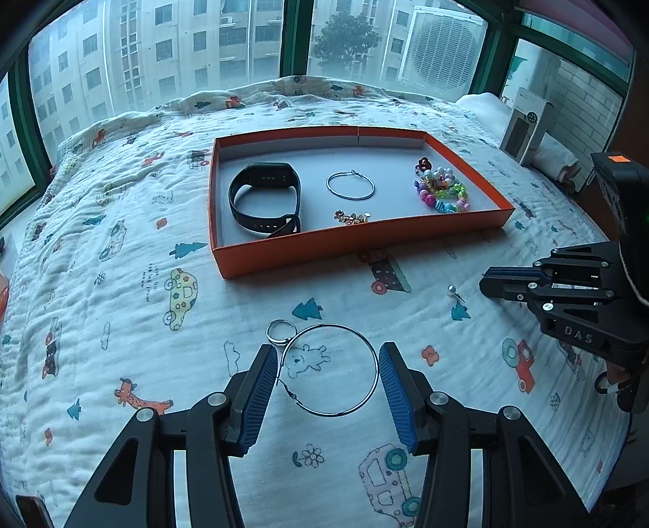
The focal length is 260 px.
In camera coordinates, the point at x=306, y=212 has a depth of 0.221 m.
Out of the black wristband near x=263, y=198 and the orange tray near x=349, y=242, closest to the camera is the orange tray.
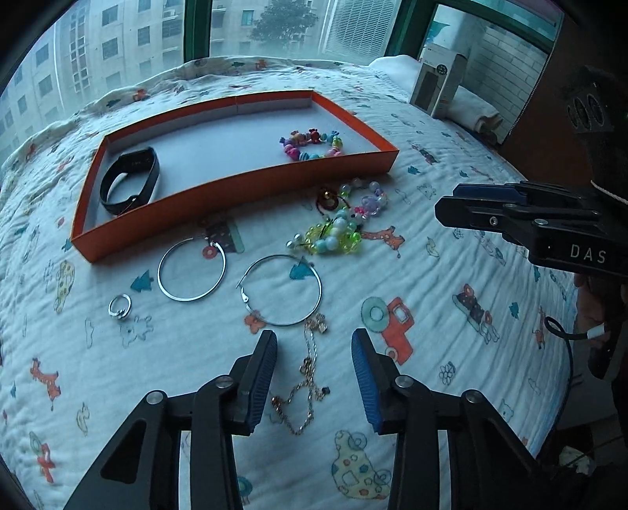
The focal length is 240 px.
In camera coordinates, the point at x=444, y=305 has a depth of 0.156 m.
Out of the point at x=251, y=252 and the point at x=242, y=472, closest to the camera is the point at x=242, y=472.
